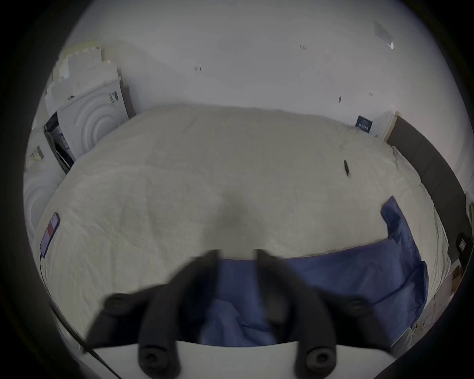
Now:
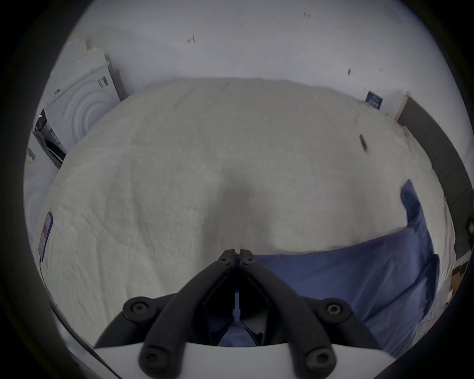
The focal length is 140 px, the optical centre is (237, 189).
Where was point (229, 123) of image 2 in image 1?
[229, 153]
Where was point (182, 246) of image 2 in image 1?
[190, 250]
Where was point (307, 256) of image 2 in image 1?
[288, 260]
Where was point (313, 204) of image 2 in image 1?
[294, 221]
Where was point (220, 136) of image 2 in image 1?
[222, 165]
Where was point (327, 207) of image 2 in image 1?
[306, 223]
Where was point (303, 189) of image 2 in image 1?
[287, 209]
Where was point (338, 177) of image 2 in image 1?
[318, 198]
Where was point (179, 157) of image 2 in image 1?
[188, 180]
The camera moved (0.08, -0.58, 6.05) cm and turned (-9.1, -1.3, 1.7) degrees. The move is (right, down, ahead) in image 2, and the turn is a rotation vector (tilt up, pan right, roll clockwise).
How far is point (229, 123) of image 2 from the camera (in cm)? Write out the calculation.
Same point in image 1: (229, 153)
Lens distortion: too large to triangulate
Depth by eye ≈ 29.8 cm
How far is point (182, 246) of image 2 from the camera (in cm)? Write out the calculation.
Same point in image 1: (190, 250)
Lens distortion: too large to triangulate
Depth by eye ≈ 16.1 cm
